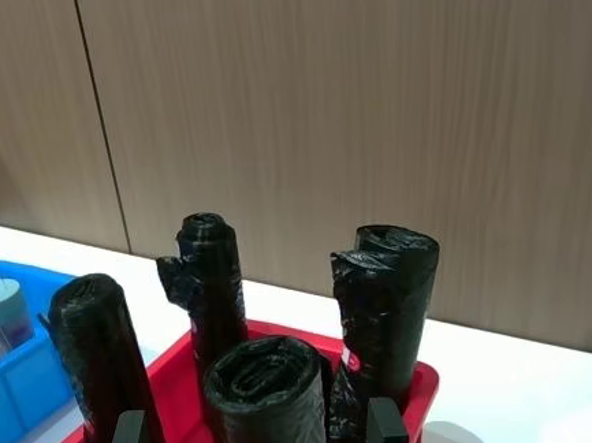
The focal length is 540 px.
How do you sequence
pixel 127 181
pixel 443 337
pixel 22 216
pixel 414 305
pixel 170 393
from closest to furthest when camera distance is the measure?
pixel 414 305 < pixel 170 393 < pixel 443 337 < pixel 127 181 < pixel 22 216

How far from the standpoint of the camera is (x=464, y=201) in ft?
1.515

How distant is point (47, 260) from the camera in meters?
0.693

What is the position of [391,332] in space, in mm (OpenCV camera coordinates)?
(51, 60, 292)

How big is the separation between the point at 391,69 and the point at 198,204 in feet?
0.863

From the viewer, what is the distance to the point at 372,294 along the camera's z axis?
28.9 cm

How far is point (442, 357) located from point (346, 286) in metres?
0.209

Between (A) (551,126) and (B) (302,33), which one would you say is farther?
(B) (302,33)

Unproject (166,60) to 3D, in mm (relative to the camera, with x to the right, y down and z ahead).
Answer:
(-134, -165, 552)

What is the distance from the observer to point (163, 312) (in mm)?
559

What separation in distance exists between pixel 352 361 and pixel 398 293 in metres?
0.055

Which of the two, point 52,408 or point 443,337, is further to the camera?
point 443,337

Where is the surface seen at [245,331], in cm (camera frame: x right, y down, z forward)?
(-3.5, 7.6, 36.5)

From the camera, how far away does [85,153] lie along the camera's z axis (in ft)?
2.176

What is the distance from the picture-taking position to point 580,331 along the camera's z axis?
45.6cm

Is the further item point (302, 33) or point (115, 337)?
point (302, 33)

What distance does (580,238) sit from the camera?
43.0cm

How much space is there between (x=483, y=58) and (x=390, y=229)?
0.595 feet

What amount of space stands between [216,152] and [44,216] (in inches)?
13.74

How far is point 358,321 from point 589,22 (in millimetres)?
256

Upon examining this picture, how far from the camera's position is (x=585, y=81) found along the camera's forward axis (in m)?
0.391

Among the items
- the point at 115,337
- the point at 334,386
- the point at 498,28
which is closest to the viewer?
the point at 115,337

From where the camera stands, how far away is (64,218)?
0.733 m
